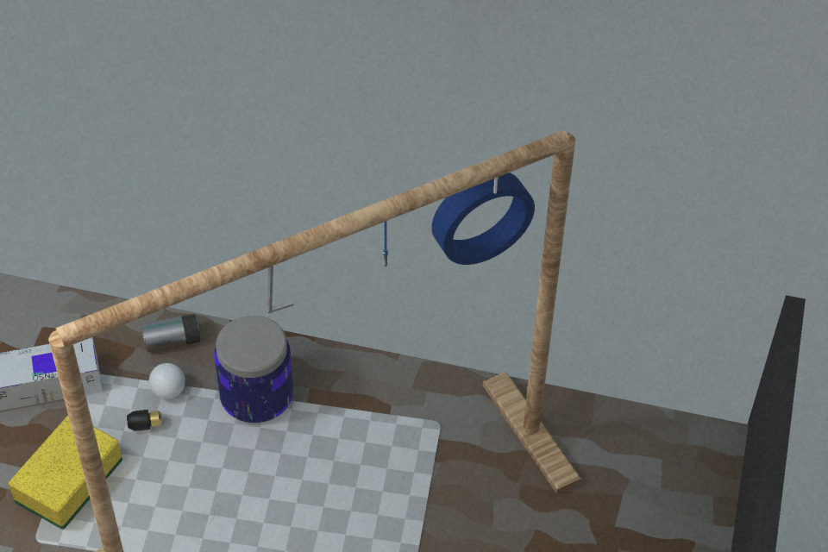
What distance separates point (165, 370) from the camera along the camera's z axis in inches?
72.23

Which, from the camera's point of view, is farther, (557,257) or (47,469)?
(47,469)

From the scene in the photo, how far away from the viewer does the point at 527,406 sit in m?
1.79

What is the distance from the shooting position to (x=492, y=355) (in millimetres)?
2970

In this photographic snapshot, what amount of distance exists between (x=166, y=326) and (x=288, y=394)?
16.8 centimetres

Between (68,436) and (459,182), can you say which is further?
(68,436)

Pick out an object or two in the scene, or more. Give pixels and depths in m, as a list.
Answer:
- battery (171, 332): 1.883 m
- plug (143, 419): 1.817 m

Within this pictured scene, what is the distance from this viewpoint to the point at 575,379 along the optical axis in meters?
2.94

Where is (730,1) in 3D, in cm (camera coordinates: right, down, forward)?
(67.8, -58.9, 357.5)

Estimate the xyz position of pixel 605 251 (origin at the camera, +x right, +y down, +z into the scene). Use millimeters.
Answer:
(360, -46, 3127)

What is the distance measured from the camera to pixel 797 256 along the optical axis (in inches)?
123.04

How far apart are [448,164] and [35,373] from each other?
1551mm

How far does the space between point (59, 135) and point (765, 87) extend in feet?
4.69

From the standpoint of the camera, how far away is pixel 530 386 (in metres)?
1.76

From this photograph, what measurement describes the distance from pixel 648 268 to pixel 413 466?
1.38m

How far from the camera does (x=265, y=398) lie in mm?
1802

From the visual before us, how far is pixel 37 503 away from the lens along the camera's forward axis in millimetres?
1736

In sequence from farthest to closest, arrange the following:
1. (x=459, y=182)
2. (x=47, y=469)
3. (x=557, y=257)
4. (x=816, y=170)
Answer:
(x=816, y=170) > (x=47, y=469) > (x=557, y=257) > (x=459, y=182)
